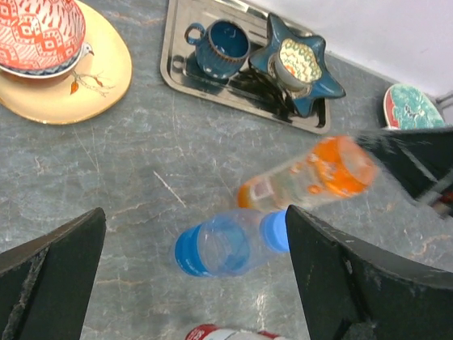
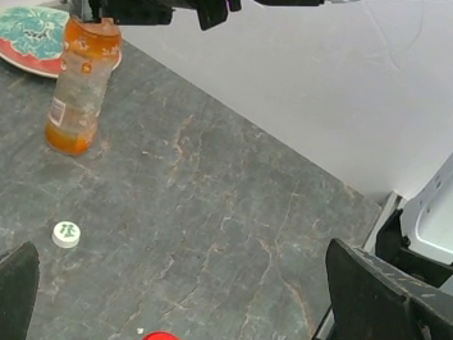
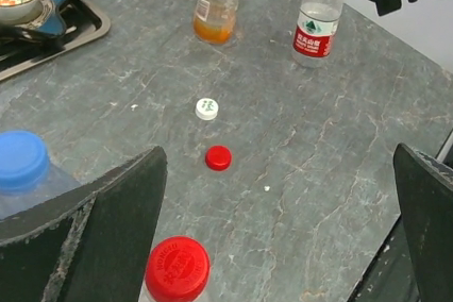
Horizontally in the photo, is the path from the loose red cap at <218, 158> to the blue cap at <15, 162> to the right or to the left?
left
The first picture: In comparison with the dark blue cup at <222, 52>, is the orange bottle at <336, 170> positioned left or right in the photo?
right
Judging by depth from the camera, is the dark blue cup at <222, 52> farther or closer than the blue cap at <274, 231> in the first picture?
farther
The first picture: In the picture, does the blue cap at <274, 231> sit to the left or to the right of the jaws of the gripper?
right
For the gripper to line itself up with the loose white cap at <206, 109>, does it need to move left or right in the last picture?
left
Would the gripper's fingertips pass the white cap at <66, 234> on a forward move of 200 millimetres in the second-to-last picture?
no
